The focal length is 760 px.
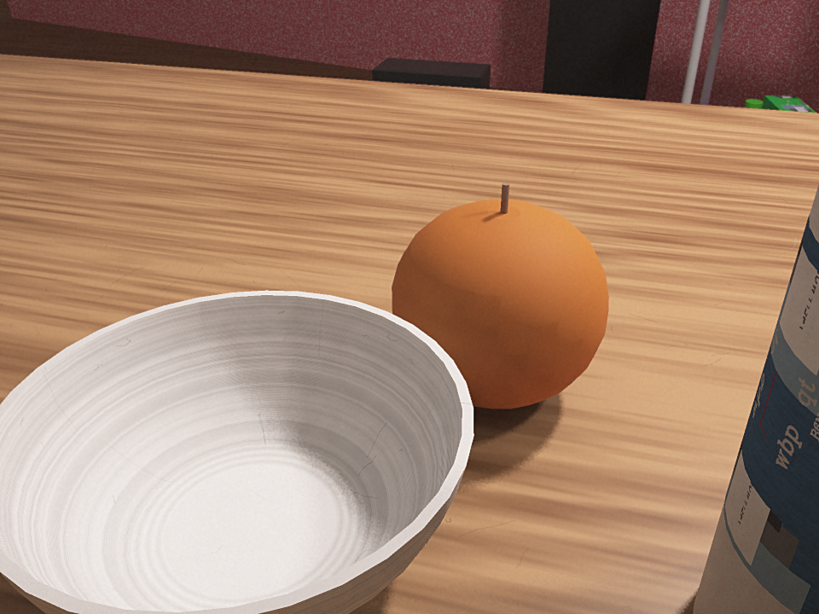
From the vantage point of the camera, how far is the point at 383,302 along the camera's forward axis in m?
0.340

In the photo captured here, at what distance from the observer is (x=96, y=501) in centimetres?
22.1

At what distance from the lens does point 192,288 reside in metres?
0.351

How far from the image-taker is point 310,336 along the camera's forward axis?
257mm

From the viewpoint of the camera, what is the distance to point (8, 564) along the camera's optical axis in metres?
0.160

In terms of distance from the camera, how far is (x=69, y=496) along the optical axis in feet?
0.704

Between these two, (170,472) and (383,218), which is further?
(383,218)

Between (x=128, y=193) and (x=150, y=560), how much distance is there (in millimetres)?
288

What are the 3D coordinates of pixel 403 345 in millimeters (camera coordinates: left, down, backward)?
(2, 12, -239)

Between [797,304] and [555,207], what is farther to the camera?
[555,207]

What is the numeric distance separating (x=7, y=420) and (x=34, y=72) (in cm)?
58.4

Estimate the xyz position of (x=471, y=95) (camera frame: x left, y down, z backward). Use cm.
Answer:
(-5.0, -17.2, -61.4)

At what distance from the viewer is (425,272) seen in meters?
0.246

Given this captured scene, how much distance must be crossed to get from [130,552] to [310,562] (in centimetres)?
5.2

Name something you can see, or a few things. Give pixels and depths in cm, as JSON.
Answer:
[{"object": "bowl", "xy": [230, 459], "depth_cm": 24.8}]

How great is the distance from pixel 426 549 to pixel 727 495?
8.6cm

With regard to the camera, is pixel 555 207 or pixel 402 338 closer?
pixel 402 338

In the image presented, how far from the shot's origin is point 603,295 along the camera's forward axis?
252 millimetres
